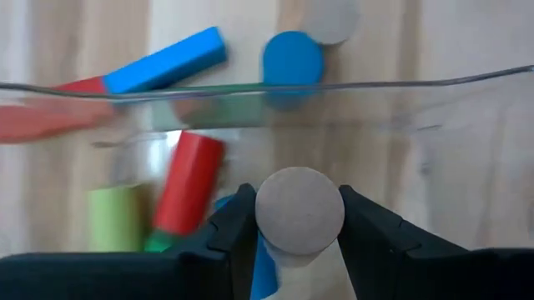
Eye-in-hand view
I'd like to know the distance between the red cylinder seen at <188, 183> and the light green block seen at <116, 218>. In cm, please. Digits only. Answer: 4.6
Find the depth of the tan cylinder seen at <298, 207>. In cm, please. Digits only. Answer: 8.8
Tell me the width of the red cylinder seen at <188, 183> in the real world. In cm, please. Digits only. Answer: 2.7
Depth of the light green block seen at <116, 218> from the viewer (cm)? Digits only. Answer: 15.2
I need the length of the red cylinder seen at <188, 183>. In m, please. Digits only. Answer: 0.058
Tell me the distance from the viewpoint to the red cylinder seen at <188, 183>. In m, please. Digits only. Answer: 0.153
